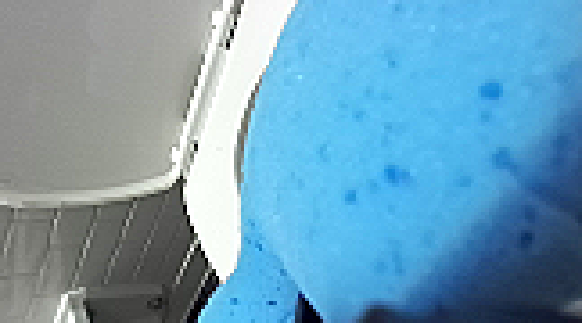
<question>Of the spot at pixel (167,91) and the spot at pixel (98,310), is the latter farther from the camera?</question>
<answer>yes</answer>
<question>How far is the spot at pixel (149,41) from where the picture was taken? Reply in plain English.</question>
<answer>Roughly 37.1 cm from the viewpoint.</answer>
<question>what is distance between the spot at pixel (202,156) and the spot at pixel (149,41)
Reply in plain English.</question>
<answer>About 15.4 cm.</answer>
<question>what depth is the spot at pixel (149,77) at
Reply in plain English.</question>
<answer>Somewhere near 38.4 cm.</answer>
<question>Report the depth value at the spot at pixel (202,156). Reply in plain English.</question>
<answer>The depth is 40.9 cm.</answer>
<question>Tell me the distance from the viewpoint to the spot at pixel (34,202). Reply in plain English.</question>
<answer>Roughly 35.1 cm from the viewpoint.</answer>
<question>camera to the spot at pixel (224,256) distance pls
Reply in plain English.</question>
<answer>Roughly 35.5 cm.</answer>
